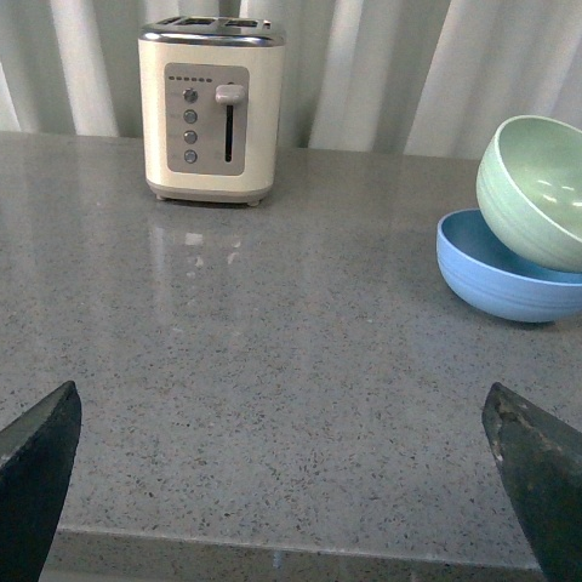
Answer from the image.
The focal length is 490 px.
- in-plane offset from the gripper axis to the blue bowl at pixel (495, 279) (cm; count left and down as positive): [-18.0, 9.2]
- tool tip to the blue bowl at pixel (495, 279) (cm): 30.5
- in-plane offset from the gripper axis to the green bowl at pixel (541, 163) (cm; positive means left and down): [-25.5, 3.5]
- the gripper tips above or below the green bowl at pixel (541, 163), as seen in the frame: below
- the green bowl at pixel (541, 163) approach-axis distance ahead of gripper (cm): 33.4
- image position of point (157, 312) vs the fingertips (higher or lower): higher
